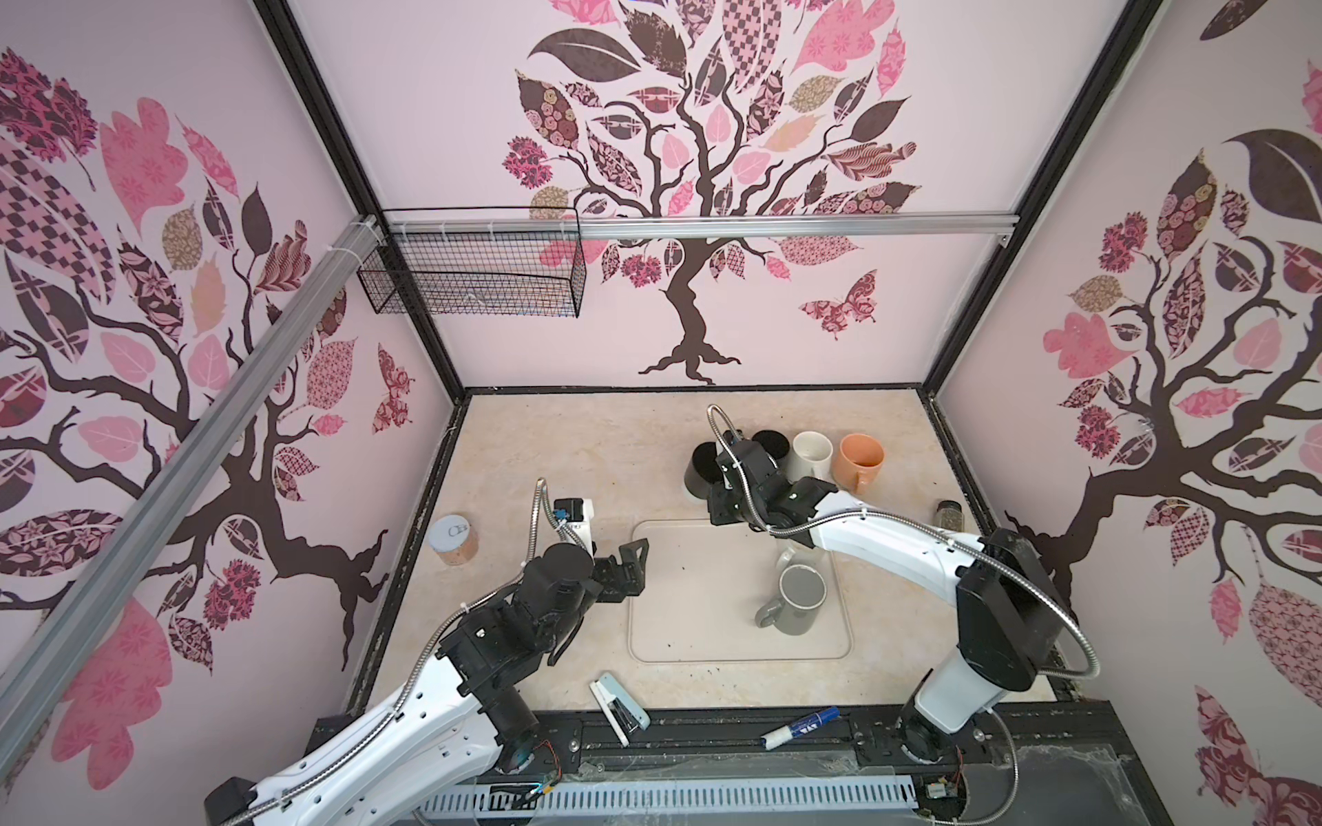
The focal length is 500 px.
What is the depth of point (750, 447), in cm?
66.7
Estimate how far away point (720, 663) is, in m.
0.827
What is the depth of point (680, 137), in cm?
83.9
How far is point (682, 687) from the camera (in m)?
0.809
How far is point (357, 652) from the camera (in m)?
0.882
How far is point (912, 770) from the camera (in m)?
0.733
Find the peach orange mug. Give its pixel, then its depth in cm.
(858, 467), 98.6 cm
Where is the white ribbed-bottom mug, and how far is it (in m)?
(811, 455), 1.077 m
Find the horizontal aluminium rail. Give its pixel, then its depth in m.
(743, 226), 0.954 m
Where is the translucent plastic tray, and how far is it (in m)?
(708, 581), 0.924 m
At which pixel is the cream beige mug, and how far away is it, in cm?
(801, 564), 81.9 cm
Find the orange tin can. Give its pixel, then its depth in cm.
(453, 537), 91.9 cm
